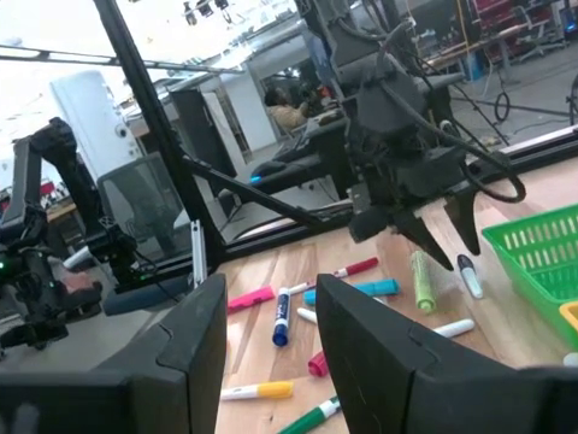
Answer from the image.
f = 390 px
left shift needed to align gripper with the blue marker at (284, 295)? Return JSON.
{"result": false}
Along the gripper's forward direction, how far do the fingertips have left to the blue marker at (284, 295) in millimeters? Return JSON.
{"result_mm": 377}
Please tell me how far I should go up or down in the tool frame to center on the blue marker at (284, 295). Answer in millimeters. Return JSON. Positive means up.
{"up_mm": -233}
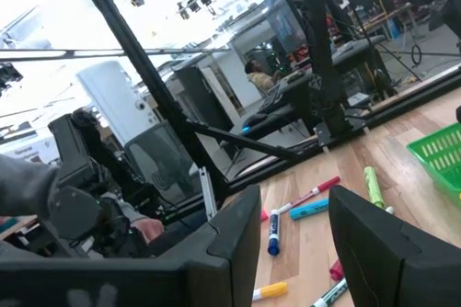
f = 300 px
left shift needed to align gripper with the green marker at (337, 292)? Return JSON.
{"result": false}
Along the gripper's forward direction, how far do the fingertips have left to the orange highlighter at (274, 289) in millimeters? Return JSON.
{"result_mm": 194}
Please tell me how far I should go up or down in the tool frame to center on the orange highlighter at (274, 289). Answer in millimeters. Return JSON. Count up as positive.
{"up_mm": -251}
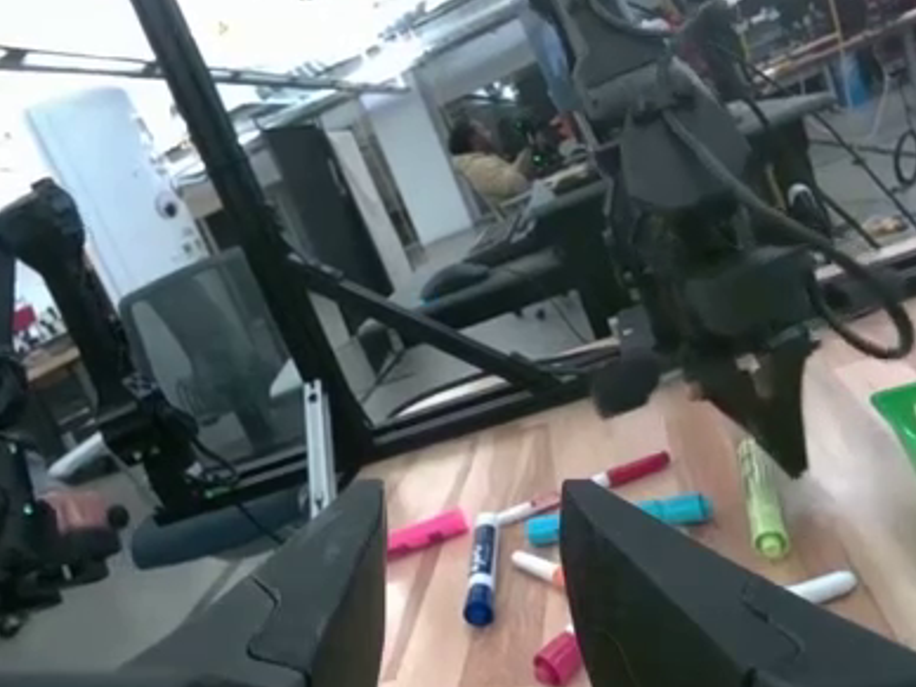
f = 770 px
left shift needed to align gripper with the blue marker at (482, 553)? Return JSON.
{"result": false}
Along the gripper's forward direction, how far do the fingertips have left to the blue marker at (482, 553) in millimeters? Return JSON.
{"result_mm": 342}
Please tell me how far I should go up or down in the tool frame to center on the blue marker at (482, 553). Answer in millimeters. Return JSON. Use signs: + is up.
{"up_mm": -236}
